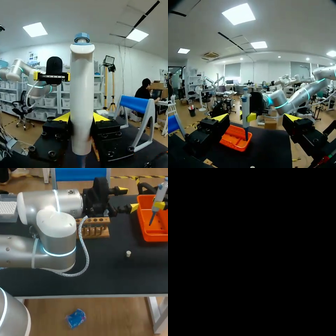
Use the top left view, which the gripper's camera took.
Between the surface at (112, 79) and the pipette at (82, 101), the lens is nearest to the pipette at (82, 101).
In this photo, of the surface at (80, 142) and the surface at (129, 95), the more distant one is the surface at (129, 95).
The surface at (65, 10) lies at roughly 4.1 ft from the camera.
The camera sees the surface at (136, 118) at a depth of 6.6 ft.
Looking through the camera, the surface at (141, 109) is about 1.0 ft away.
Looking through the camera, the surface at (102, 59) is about 8.9 ft away.
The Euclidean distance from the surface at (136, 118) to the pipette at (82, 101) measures 8.8 ft.
